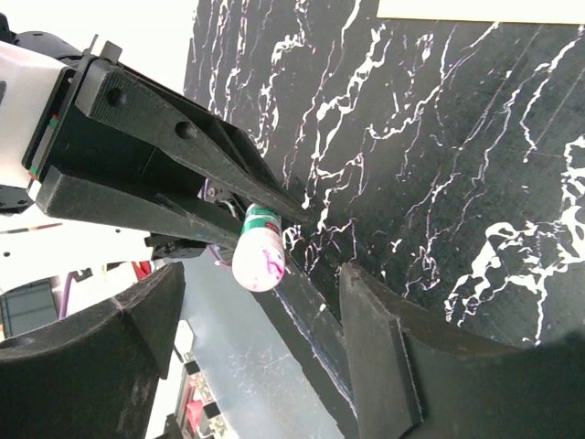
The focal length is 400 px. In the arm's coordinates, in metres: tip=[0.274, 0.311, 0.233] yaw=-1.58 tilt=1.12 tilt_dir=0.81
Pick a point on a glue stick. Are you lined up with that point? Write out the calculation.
Glue stick: pixel (259, 253)
Going straight down, the gripper lands at: (270, 268)
Error right in the picture: about -0.004 m
Error up in the picture: about 0.005 m
Picture right, in the arm's axes = (cos(yaw), sin(yaw)) = (cos(-1.58), sin(-1.58)) = (-0.009, -1.000)
Picture up, in the arm's axes = (-sin(yaw), cos(yaw)) = (1.000, -0.009)
Move = error right * picture right + error up * picture up = -0.004 * (-0.009, -1.000) + 0.005 * (1.000, -0.009) = (0.005, 0.004) m
New position = tip + move = (0.274, 0.311) + (0.005, 0.004) = (0.279, 0.315) m
Distance to move = sqrt(0.005^2 + 0.004^2) = 0.006 m
Lined up (within 0.02 m)? 0.006 < 0.02, so yes
